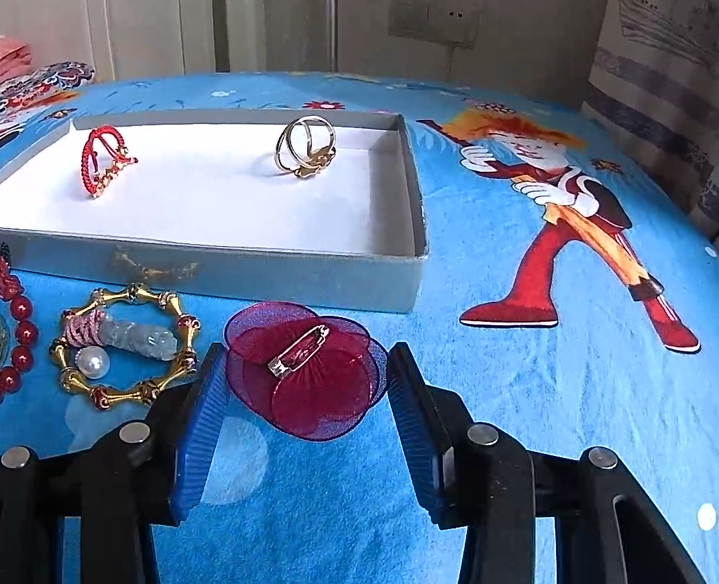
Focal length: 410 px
**Question:** please estimate depth for pixel 597,165
[cm]
**Answer:** approx. 34.2 centimetres

**Question:** Now find how far pixel 322,170 is from pixel 405,159. [cm]
**Answer:** approx. 5.7 centimetres

**Question:** is pixel 475,485 further away than 4 centimetres from cam
**Answer:** yes

